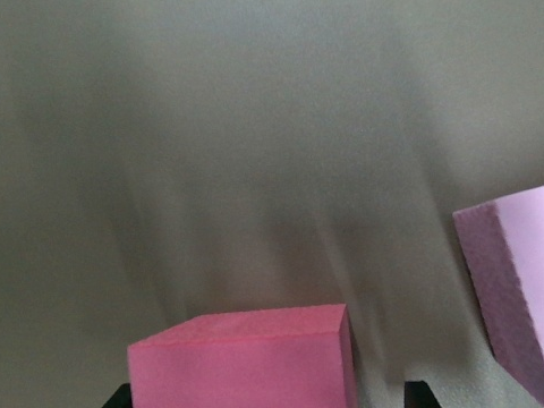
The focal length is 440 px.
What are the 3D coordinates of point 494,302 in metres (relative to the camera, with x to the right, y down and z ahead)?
(0.071, 0.031, 0.133)

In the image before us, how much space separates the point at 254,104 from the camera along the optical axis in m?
0.18

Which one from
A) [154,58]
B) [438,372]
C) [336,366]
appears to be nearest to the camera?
[336,366]

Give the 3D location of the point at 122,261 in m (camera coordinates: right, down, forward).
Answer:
(-0.062, 0.024, 0.187)

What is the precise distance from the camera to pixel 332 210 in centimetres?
17.0

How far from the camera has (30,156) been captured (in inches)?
7.87

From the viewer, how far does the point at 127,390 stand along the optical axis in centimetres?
14.2

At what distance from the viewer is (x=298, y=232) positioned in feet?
0.56

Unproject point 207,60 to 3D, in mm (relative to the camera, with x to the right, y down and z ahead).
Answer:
(-26, -59, 187)

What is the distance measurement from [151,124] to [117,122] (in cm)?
1.5

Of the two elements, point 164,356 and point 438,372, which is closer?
point 164,356

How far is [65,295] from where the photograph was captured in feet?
0.62

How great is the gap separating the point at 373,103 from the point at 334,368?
105 mm

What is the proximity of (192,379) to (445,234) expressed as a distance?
0.341 feet

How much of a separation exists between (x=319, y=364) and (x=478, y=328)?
8.0 cm

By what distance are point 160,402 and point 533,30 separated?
7.10 inches

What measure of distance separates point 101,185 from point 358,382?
0.436ft

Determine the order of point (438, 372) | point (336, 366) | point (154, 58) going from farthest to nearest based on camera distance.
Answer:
point (154, 58), point (438, 372), point (336, 366)

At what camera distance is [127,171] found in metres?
0.19

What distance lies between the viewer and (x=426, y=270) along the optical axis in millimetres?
161

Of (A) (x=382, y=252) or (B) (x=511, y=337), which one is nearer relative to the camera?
(B) (x=511, y=337)

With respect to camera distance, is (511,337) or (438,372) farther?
(438,372)

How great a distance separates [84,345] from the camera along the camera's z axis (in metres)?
0.19
